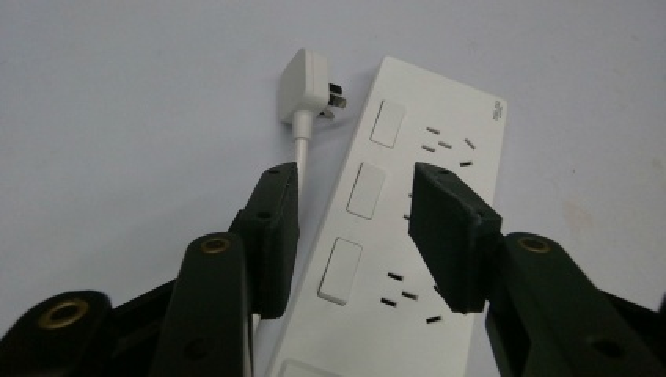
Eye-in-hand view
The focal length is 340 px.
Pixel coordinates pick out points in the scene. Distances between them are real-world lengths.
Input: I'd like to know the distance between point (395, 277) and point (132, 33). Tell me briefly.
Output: Straight-line distance, point (395, 277) to point (132, 33): 0.218 meters.
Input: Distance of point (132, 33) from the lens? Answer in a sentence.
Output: Looking through the camera, point (132, 33) is about 0.215 meters away.
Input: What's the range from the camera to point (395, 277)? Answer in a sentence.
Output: The camera is separated from point (395, 277) by 0.163 meters.
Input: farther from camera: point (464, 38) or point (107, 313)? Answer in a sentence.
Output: In this photo, of point (464, 38) and point (107, 313), the more distant one is point (464, 38).
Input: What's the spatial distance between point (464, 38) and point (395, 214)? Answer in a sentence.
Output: The distance separating point (464, 38) and point (395, 214) is roughly 0.160 meters.
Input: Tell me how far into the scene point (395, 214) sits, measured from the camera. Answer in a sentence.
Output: The range from the camera to point (395, 214) is 0.174 meters.
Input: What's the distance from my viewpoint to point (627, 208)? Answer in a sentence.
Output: The depth of point (627, 208) is 0.221 meters.
